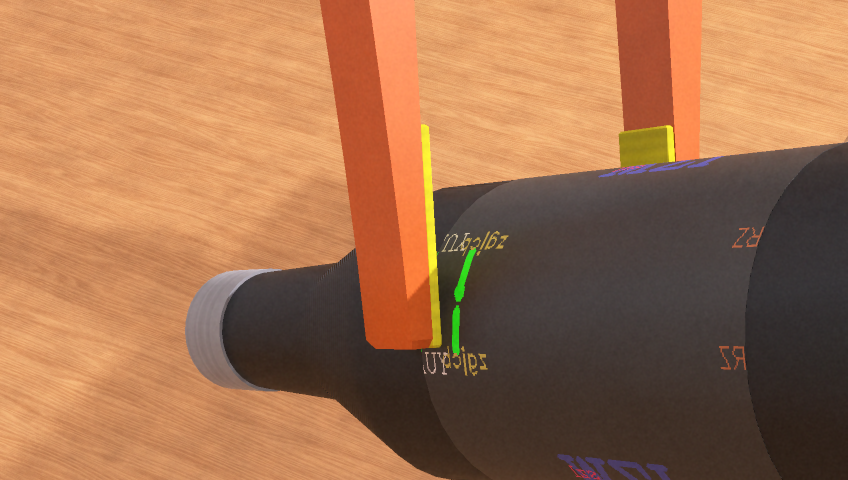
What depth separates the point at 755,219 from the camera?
21.7cm

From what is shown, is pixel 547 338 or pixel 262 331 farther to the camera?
pixel 262 331

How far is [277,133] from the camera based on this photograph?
5.795 ft

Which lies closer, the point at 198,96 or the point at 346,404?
the point at 346,404

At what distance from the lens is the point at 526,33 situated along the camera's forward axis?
1929 millimetres

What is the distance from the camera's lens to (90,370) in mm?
1454

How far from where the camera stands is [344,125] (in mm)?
269

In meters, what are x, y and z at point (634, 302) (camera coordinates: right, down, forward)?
(0.032, 0.009, 0.229)

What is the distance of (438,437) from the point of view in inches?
10.89

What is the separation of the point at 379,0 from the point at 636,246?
6.4cm

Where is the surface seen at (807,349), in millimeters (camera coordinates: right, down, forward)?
(52, 15, 202)

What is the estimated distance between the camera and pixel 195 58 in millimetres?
1906

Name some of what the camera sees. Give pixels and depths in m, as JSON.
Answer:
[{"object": "bottle", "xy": [586, 327], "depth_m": 0.236}]

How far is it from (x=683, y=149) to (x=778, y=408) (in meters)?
0.105

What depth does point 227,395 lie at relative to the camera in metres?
1.421

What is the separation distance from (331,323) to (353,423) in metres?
1.096

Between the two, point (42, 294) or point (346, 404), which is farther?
point (42, 294)

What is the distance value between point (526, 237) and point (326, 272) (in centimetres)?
8.2
